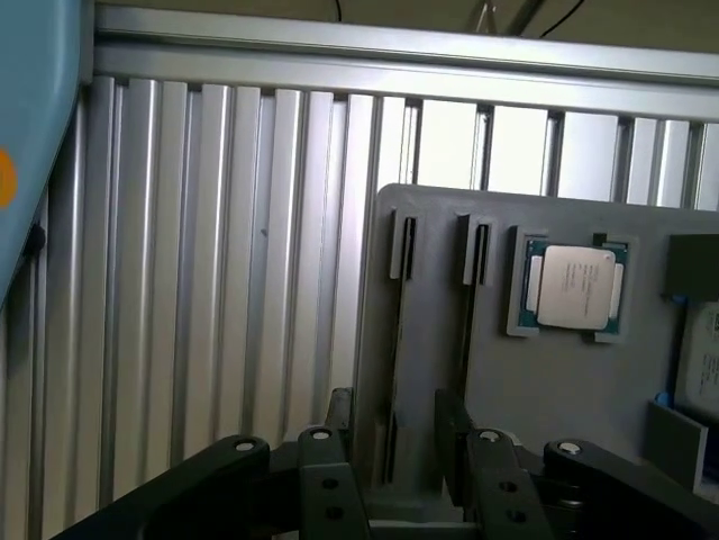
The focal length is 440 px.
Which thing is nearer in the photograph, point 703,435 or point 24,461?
point 703,435

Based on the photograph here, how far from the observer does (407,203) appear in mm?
240

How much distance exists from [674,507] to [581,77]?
239mm

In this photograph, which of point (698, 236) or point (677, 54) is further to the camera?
point (677, 54)

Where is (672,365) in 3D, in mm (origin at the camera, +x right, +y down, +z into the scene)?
(175, 50, 244)

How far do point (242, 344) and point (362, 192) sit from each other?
10.9 centimetres

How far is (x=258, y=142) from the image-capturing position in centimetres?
24.7

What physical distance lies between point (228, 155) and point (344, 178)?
6.6 cm

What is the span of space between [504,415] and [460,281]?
0.259ft

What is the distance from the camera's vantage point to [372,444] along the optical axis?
24.8cm

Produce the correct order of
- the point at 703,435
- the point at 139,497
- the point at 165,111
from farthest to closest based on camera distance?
the point at 165,111
the point at 703,435
the point at 139,497

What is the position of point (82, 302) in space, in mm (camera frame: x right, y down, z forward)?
(-156, 15, 249)

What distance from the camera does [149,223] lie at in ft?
0.810

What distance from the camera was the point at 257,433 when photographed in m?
0.253

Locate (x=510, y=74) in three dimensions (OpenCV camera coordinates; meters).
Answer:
(0.085, -0.112, 0.245)

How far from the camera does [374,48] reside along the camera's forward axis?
0.789 ft

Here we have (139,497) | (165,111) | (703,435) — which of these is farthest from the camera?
(165,111)

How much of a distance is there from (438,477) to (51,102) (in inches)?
10.68

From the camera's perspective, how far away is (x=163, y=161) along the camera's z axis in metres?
0.245

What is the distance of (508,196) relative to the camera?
239 millimetres

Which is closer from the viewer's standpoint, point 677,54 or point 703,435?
point 703,435

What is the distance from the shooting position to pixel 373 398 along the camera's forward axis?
0.248m

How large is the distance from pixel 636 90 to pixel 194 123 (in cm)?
24.9
